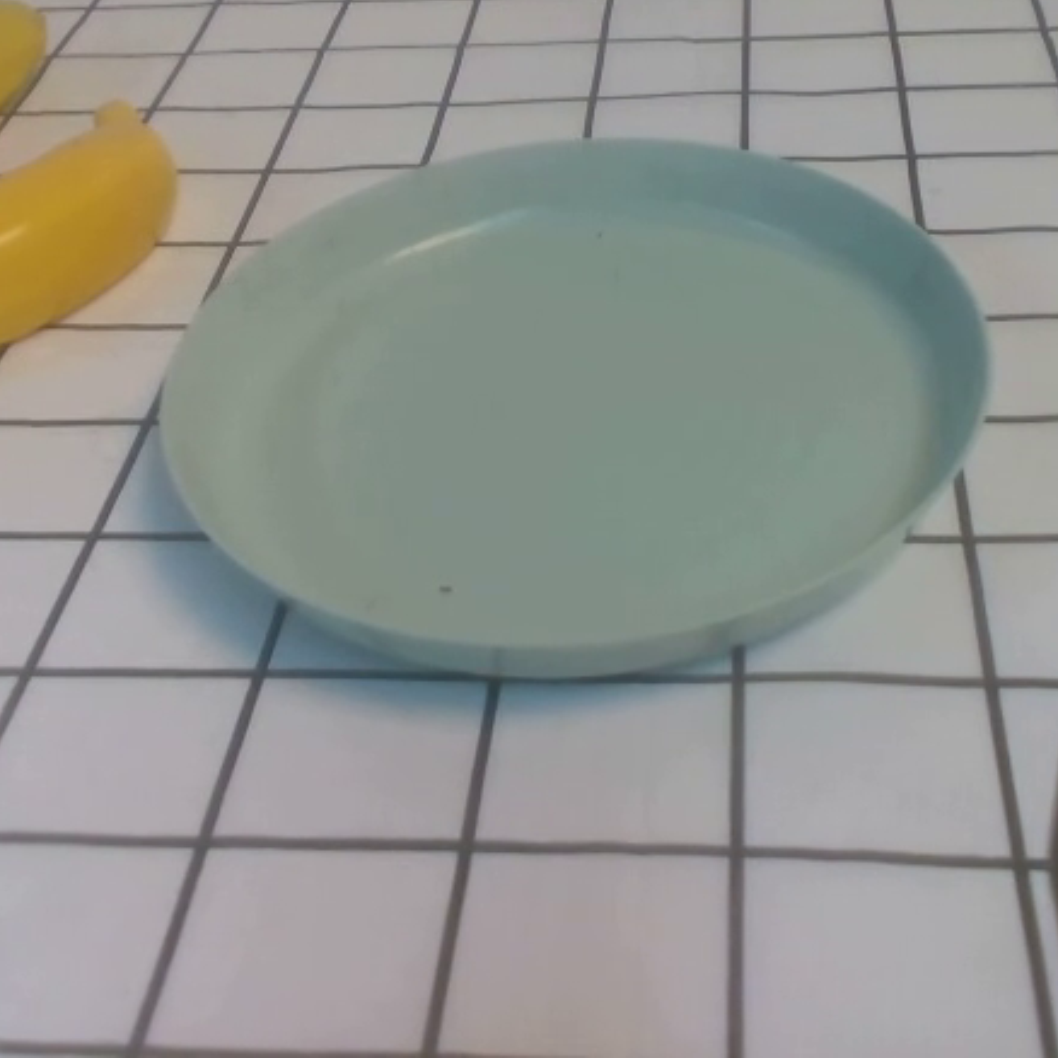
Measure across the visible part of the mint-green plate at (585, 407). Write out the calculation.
True span ~ 19.5 cm
Edges: (163, 409), (981, 409)
Span in pixels = 981 - 163 = 818 px
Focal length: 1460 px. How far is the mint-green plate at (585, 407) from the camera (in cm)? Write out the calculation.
Distance from the camera = focal length * true span / span in pixels = 1460 * 19.5 / 818 = 34.8 cm
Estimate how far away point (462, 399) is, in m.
0.375
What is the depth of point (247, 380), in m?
0.381
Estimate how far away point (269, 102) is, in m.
0.514
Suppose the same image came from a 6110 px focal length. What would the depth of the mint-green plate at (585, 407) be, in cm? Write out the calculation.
Distance from the camera = focal length * true span / span in pixels = 6110 * 19.5 / 818 = 145.7 cm
